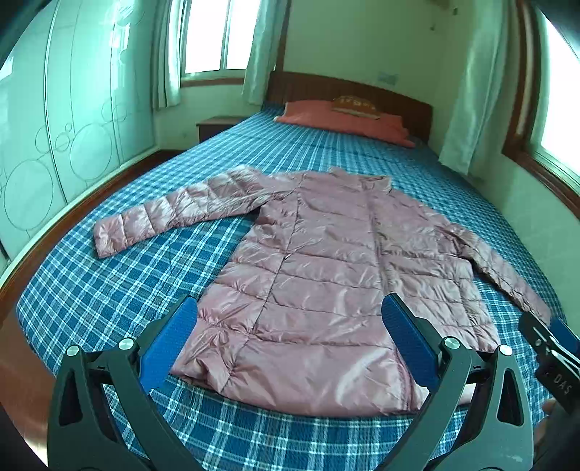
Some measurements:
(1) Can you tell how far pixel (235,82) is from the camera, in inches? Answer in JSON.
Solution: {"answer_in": 63.7}
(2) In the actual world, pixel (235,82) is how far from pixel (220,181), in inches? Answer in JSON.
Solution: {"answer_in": 67.6}
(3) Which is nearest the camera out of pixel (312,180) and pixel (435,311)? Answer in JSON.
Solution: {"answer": "pixel (435,311)"}
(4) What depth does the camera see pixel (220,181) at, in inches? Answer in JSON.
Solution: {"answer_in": 19.5}
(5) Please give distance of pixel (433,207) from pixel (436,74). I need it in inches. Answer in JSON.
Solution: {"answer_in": 68.5}
